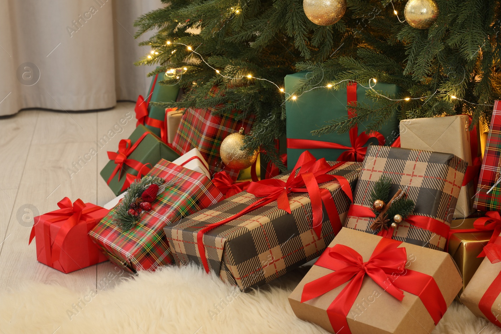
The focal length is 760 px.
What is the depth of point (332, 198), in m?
1.222
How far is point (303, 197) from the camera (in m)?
1.224
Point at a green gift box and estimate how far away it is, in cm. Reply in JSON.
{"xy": [329, 110], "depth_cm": 135.3}
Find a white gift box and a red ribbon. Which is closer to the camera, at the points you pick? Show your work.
White gift box: pixel (182, 161), depth: about 143.7 cm
Red ribbon: pixel (281, 197), depth: about 122.4 cm
Comparison: 122.4 < 143.7
Closer to the camera: red ribbon
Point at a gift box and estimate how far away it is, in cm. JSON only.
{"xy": [268, 225], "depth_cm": 117.9}
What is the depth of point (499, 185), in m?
1.186
